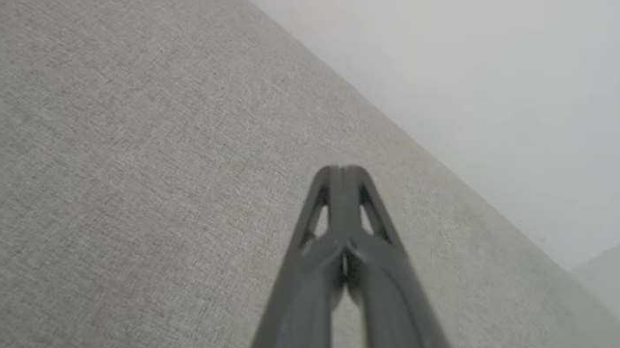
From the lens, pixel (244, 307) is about 0.215 m away.
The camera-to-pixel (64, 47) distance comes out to 0.236 m.
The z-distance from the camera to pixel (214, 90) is 0.284 m.
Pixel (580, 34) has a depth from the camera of 0.552 m.
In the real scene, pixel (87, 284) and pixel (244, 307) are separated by 0.068 m, point to point.
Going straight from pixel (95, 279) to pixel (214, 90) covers 0.139 m.
